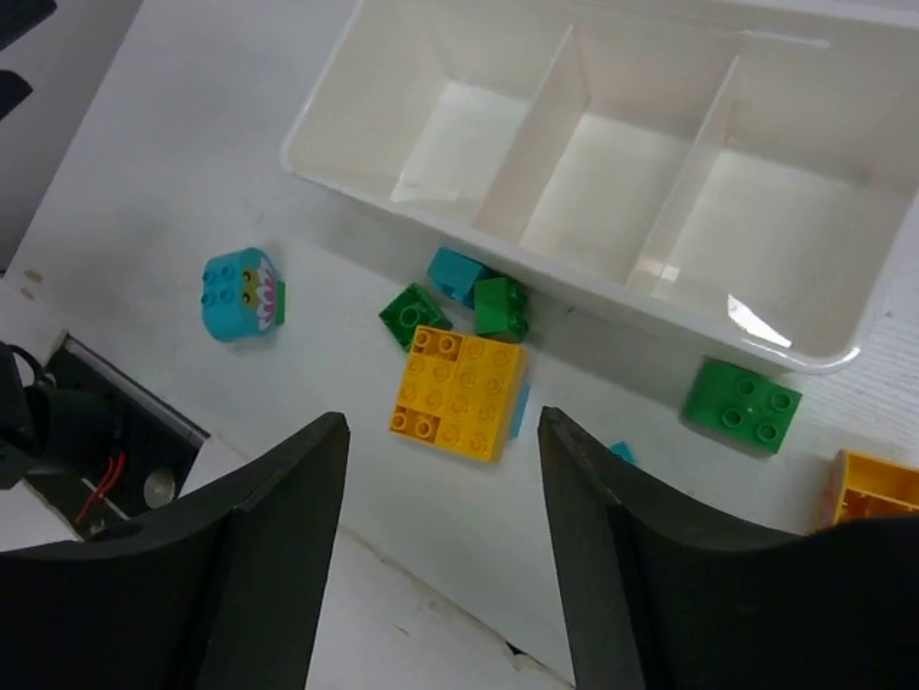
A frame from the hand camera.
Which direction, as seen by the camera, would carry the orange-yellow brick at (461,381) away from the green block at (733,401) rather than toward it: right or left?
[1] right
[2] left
[2] left

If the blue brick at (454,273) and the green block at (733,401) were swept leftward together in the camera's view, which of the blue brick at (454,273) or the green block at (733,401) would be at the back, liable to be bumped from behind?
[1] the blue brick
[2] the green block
[2] the green block

